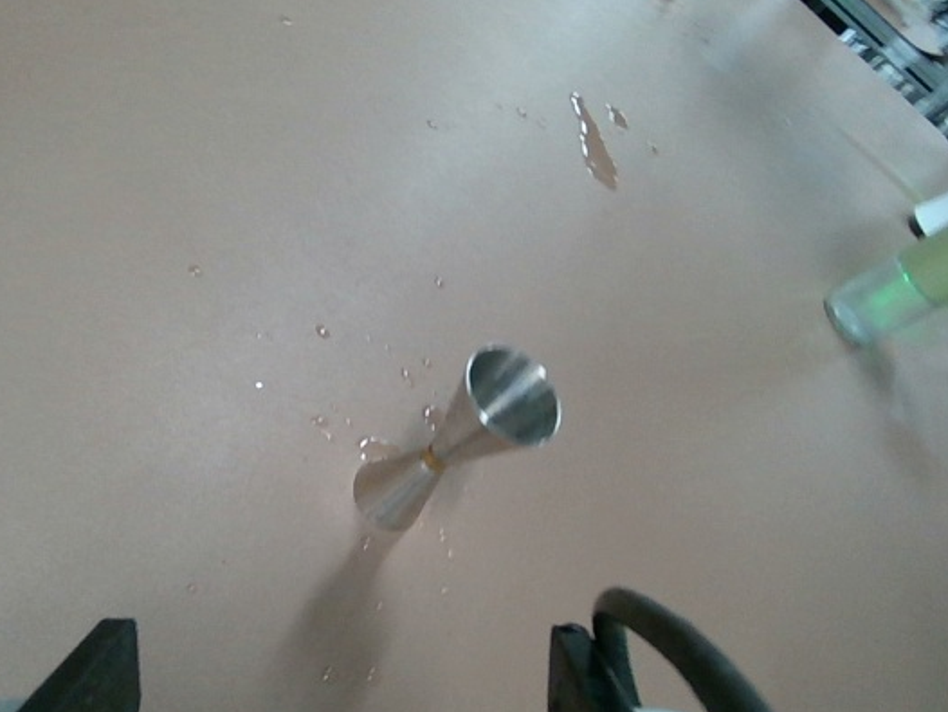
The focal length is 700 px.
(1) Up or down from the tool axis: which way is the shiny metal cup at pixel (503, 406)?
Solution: up
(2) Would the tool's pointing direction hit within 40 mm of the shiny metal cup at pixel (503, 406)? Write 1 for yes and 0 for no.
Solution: 0
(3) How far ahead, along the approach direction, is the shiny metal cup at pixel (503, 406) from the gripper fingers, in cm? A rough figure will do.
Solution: 15
